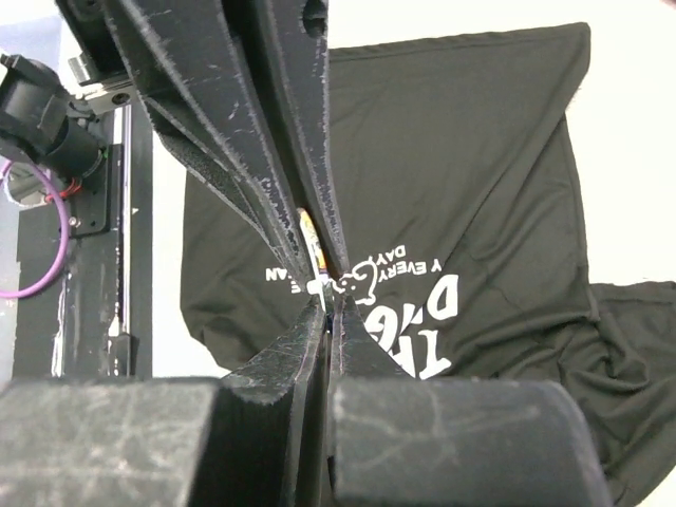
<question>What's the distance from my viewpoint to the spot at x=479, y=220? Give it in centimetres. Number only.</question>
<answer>43.7</answer>
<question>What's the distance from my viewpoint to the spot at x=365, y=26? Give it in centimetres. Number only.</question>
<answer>52.6</answer>
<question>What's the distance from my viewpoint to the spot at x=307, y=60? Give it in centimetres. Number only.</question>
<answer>11.0</answer>
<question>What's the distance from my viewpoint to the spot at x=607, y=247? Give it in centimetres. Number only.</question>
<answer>41.5</answer>
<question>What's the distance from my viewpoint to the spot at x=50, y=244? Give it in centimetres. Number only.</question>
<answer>48.3</answer>
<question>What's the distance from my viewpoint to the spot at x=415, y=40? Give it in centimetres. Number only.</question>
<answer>51.0</answer>
